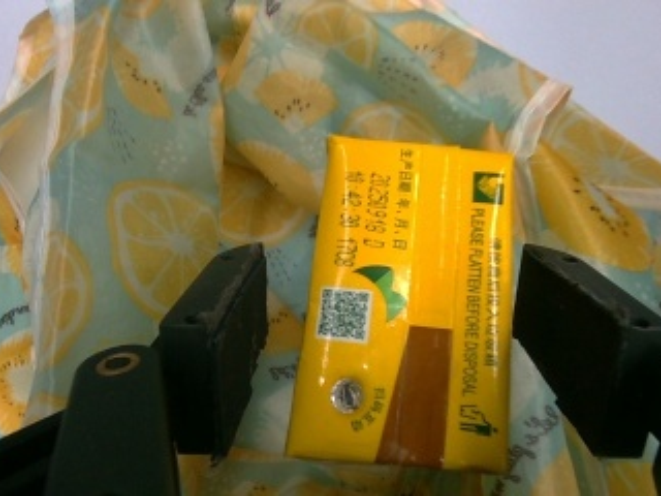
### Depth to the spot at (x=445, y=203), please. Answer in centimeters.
around 10.1 centimeters

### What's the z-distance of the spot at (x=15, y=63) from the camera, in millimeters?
around 211 millimeters

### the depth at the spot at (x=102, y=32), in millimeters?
around 130 millimeters

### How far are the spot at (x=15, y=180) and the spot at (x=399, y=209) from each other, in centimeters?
around 15.5 centimeters

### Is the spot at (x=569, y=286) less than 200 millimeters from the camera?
yes

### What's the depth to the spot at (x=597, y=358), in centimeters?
around 7.0 centimeters

